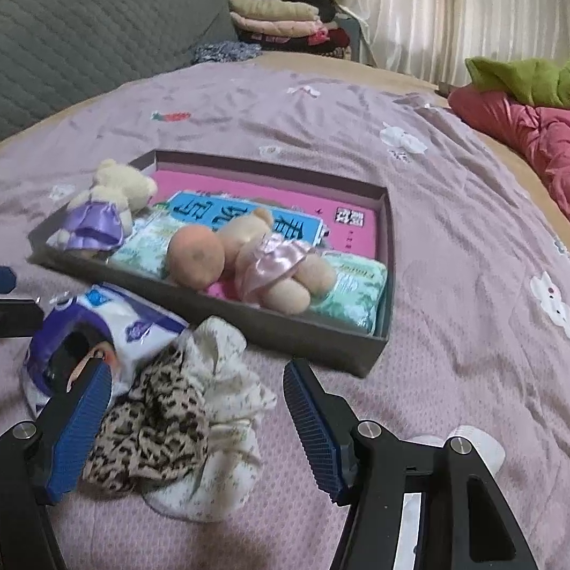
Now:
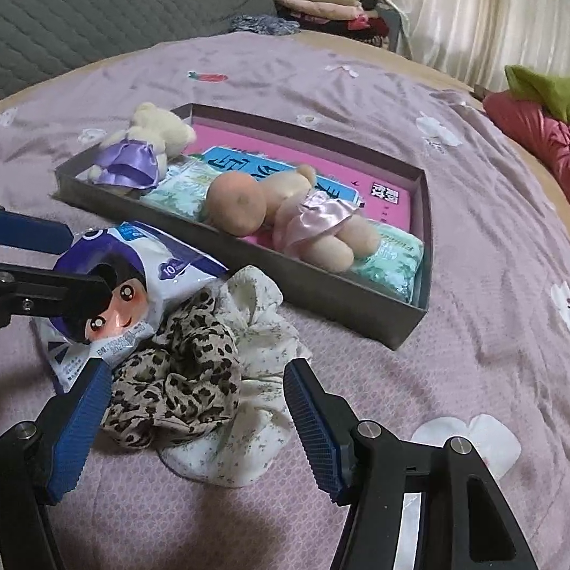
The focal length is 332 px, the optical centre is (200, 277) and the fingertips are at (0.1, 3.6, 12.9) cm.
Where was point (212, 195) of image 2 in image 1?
[171, 252]
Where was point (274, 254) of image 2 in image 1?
[234, 304]
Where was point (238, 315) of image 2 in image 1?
[202, 367]
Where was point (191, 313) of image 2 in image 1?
[158, 370]
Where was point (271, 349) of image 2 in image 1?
[236, 396]
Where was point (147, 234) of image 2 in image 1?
[114, 297]
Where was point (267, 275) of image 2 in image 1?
[229, 323]
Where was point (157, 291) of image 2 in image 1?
[125, 354]
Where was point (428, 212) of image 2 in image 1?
[392, 232]
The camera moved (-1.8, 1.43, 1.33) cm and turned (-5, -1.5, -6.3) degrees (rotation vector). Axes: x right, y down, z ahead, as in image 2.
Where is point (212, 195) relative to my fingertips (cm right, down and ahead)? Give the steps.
In image 1: (171, 252)
Lens distortion: small
With the camera's turn undone = (171, 252) rotated by (5, 1.5, 6.3) degrees = (184, 220)
Disparity in x = 184 − 212 = -28 px
Pixels from centre = 184 − 200 = -16 px
Depth = (focal length × move right − pixels from centre × move ahead) / disparity = (332 × (-1.8) − (-16) × 1.33) / (-28) = (-597.6 − (-21.28)) / (-28) = -576.32 / (-28) = 20.6 cm
Right of the camera = (x − centre x) × depth / focal length = (212 − 200) × 20.6 / 332 = 0.7 cm
Down from the camera = (y − centre y) × depth / focal length = (195 − 277) × 20.6 / 332 = -5.1 cm
From the fingertips = (right, down, depth) − fingertips = (0.7, -5.1, 20.6) − (0.1, 3.6, 12.9) = (0.6, -8.7, 7.7) cm
Between the fingers? no
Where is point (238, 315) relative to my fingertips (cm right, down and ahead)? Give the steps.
In image 1: (202, 367)
Lens distortion: small
With the camera's turn undone = (202, 367) rotated by (5, 1.5, 6.3) degrees = (202, 337)
Disparity in x = 202 − 238 = -36 px
Pixels from centre = 202 − 200 = 2 px
Depth = (focal length × move right − pixels from centre × move ahead) / disparity = (332 × (-1.8) − 2 × 1.33) / (-36) = (-597.6 − 2.66) / (-36) = -600.26 / (-36) = 16.7 cm
Right of the camera = (x − centre x) × depth / focal length = (238 − 200) × 16.7 / 332 = 1.9 cm
Down from the camera = (y − centre y) × depth / focal length = (315 − 277) × 16.7 / 332 = 1.9 cm
From the fingertips = (right, down, depth) − fingertips = (1.9, 1.9, 16.7) − (0.1, 3.6, 12.9) = (1.8, -1.7, 3.8) cm
Between the fingers? no
